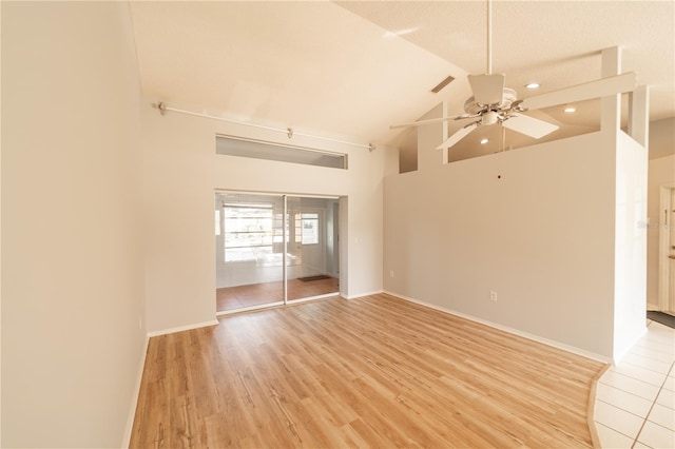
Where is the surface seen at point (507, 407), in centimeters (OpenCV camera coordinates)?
(143, 154, 221)

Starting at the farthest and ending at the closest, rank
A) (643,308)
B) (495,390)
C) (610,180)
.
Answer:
(643,308) > (610,180) > (495,390)

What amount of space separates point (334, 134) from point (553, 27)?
329cm

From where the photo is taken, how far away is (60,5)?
3.05ft

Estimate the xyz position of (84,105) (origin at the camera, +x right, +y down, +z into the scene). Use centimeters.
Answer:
(-112, -53, 117)

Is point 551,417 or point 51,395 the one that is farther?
point 551,417

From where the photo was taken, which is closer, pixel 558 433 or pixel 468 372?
pixel 558 433

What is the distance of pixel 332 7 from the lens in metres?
2.65

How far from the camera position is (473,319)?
4152mm

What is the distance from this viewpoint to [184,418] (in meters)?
2.09

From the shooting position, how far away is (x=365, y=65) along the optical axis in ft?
11.5

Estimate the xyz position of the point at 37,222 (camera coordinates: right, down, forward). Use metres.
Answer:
(-0.87, 0.00, 0.76)

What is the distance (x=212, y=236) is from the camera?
400 centimetres

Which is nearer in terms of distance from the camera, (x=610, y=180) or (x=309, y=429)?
(x=309, y=429)

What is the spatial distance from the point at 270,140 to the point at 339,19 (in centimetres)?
214

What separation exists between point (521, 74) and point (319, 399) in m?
4.59

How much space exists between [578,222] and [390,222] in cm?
306

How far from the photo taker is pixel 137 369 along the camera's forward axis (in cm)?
250

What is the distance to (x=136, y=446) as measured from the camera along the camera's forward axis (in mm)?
1835

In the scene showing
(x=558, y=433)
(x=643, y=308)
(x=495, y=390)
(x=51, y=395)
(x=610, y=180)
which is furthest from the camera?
(x=643, y=308)

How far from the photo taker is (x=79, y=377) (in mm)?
1073

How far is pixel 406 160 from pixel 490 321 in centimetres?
481

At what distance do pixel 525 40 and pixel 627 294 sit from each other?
3.20m
